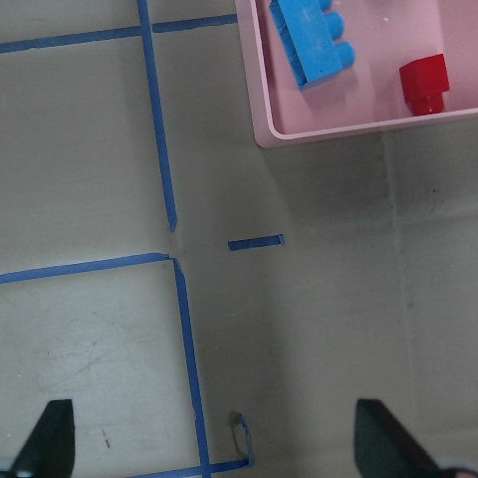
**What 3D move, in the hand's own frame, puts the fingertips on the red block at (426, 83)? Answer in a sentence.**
The arm brings its fingertips to the red block at (426, 83) by translating the gripper 23.1 centimetres right, 18.1 centimetres up and 32.8 centimetres forward.

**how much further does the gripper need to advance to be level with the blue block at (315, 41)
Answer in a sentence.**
Along where the gripper points, the separation between its tips and the blue block at (315, 41) is 32.6 centimetres.

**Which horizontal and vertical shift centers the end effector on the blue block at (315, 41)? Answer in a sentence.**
Relative to where the gripper currently aims, the blue block at (315, 41) lies 11.7 centimetres right and 22.1 centimetres up.

